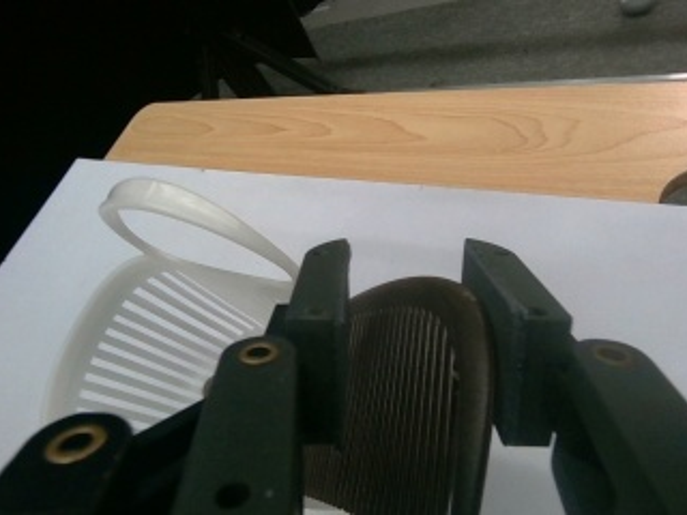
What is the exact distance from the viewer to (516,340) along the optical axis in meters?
0.08

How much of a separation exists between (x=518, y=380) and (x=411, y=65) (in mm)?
1437

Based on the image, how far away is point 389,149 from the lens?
1.113 ft

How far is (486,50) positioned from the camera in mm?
1267

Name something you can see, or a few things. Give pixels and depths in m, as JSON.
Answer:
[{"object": "comb", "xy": [415, 363], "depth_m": 0.090}, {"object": "basket", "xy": [157, 312], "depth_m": 0.229}]

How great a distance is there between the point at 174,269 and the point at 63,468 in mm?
161

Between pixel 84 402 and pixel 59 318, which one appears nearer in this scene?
pixel 84 402

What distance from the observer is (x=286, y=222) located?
0.32 m

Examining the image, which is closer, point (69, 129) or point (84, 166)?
point (84, 166)

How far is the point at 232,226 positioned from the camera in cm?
13.4

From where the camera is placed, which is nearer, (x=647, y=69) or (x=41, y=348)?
(x=41, y=348)

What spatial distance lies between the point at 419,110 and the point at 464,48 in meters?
1.12

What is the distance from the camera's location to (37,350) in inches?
14.50

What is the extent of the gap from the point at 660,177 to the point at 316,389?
9.68 inches

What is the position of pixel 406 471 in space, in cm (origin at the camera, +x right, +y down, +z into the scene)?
(1.1, 3.8, 8.2)

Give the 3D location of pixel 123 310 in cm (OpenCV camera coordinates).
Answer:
(-10.1, 2.4, 21.8)

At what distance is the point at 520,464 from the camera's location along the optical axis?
187mm

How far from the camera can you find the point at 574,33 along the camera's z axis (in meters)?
1.16
